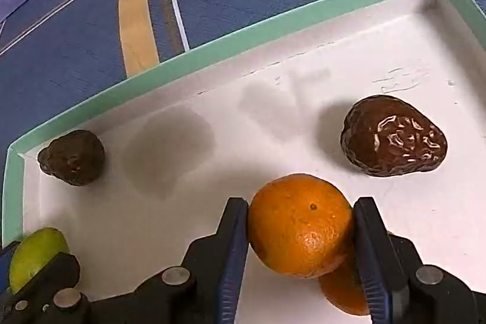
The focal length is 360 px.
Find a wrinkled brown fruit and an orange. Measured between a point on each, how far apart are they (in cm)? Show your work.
Wrinkled brown fruit: pixel (392, 145), depth ~ 14.0 cm
Orange: pixel (301, 224), depth ~ 10.5 cm
Gap in the image plane ~ 4.2 cm
Depth gap = 14.0 - 10.5 = 3.5 cm
Total distance = sqrt(gap in the image plane**2 + depth gap**2) = sqrt(4.2**2 + 3.5**2) = 5.5 cm
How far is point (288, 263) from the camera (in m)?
0.104
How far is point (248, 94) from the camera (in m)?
0.194
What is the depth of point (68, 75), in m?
0.233
